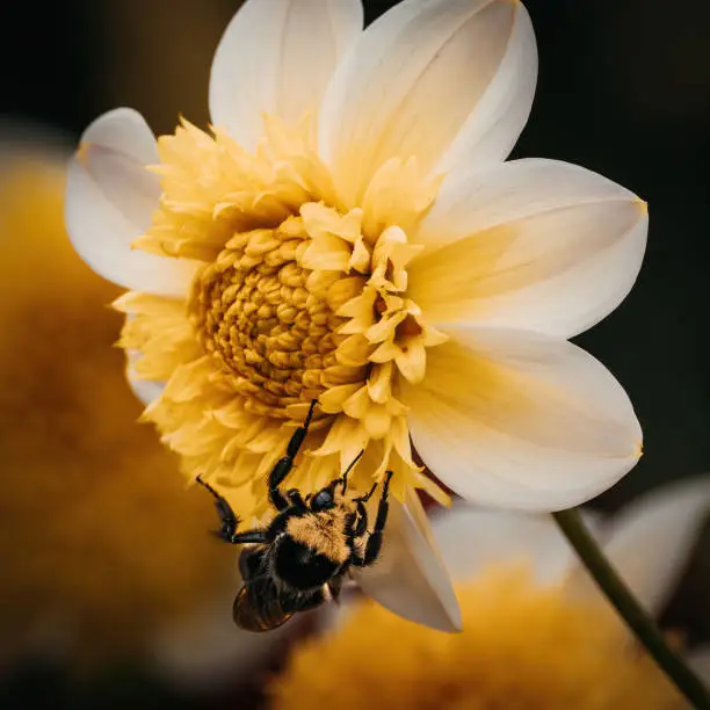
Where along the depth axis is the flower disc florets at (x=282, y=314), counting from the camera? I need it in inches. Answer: 5.8 in
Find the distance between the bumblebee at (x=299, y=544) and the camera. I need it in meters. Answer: 0.160 m
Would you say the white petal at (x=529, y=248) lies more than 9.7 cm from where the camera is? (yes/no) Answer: yes
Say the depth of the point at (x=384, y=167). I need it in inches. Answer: 5.7 in
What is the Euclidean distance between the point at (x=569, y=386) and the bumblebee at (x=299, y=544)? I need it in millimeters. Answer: 36 mm
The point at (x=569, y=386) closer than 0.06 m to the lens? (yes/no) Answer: no
